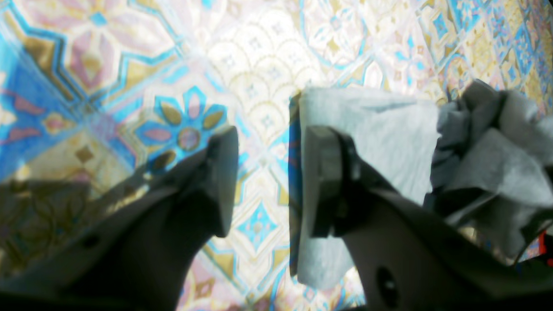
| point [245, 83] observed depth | 21 cm |
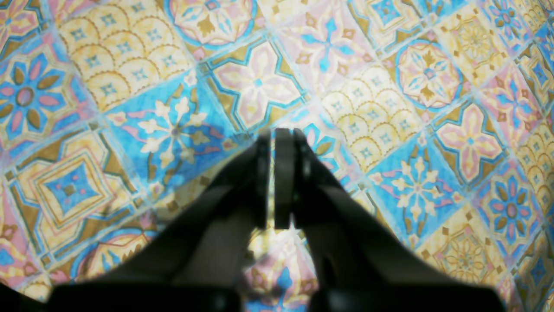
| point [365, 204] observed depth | 23 cm |
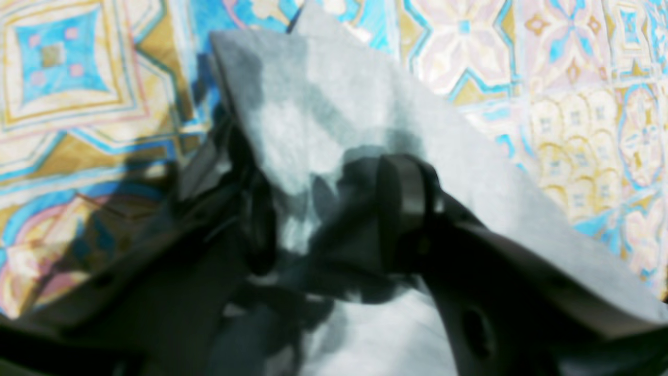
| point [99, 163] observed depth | 10 cm |
